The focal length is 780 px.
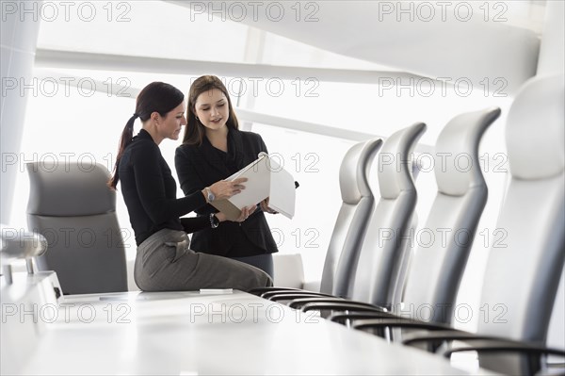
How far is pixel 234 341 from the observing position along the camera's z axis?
2.23 metres

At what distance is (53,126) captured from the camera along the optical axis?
319 inches

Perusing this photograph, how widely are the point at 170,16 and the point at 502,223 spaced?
19.0ft

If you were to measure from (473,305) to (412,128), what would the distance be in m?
6.63

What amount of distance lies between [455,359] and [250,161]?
199cm

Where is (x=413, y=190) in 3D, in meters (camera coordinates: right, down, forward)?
(0.63, 0.01, 3.75)

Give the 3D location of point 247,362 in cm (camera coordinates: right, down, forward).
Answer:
(-8, 42, 188)

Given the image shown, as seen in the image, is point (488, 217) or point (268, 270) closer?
point (268, 270)

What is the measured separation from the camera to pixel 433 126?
9.66m

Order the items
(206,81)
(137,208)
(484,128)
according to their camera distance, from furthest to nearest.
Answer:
(206,81)
(137,208)
(484,128)

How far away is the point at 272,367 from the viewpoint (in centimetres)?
182

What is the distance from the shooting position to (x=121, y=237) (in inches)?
193

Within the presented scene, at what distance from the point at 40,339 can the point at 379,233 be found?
7.41 ft

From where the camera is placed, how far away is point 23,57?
5.82 m

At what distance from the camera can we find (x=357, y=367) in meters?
1.78

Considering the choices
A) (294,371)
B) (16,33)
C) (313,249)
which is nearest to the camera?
(294,371)

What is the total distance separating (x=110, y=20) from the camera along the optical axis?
7.61 metres

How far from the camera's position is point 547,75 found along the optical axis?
252 centimetres

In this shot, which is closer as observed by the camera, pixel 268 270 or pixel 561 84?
pixel 561 84

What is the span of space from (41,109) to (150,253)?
492cm

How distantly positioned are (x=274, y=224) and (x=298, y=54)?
209 cm

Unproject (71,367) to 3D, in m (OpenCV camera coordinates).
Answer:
(-0.49, 0.42, 1.81)
